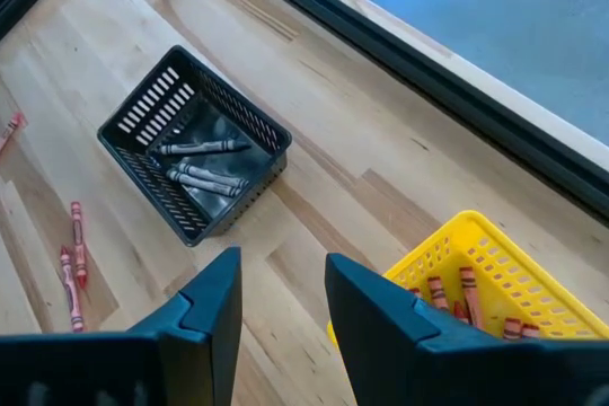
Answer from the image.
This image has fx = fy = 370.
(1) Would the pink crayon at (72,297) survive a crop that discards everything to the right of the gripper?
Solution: yes
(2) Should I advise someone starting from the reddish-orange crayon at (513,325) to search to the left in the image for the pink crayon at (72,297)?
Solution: yes
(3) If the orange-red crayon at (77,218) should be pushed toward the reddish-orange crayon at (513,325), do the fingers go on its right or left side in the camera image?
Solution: left
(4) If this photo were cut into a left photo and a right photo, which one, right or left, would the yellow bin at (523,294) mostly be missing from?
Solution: left
